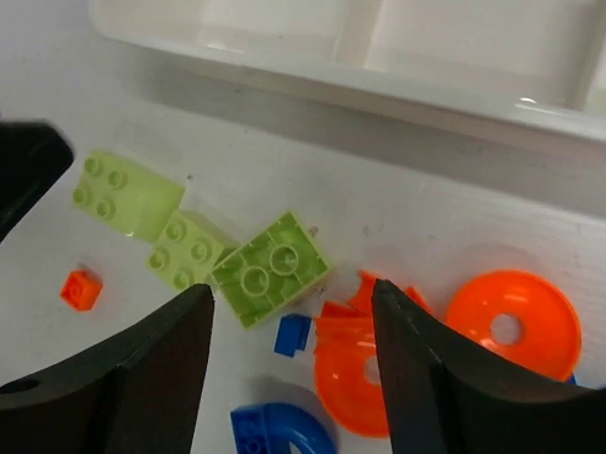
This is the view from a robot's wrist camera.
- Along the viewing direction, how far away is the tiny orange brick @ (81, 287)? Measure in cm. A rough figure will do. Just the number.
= 25
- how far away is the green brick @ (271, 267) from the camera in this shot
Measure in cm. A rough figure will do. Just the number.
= 20
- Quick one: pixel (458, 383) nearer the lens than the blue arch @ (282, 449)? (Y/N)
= Y
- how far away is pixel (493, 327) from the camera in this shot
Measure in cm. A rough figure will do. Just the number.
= 19
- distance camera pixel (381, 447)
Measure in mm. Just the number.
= 207
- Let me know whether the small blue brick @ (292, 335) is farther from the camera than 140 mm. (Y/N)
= Y
